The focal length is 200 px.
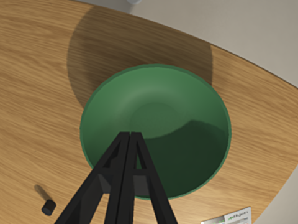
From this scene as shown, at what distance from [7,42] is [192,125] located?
25.8 centimetres

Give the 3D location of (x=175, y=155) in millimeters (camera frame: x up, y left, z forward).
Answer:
(-53, -33, 242)

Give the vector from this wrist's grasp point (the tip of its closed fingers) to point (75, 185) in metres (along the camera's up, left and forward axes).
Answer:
(-0.096, 0.101, 0.176)

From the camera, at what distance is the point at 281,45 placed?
3.099ft

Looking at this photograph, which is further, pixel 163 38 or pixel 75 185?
pixel 75 185

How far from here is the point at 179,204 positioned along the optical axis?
0.912ft

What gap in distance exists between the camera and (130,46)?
0.681ft

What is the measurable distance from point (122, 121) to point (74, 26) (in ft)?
0.40

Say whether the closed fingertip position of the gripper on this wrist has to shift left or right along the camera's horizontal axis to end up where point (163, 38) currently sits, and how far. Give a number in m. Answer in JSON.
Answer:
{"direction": "right", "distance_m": 0.024}

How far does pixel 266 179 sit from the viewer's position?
0.846 ft

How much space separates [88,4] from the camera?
0.634 ft

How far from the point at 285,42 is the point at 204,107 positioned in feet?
3.62

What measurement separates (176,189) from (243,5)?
1043 millimetres

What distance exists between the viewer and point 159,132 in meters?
0.23

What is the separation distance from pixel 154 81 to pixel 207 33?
0.89 m

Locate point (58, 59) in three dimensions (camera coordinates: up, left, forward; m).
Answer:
(0.061, 0.106, 0.215)

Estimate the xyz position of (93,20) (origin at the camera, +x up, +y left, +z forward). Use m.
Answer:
(0.099, 0.060, 0.199)

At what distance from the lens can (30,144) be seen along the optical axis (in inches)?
10.14

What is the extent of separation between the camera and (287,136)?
23.3 centimetres

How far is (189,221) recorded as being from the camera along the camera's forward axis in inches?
11.43

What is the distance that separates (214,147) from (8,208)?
0.42m
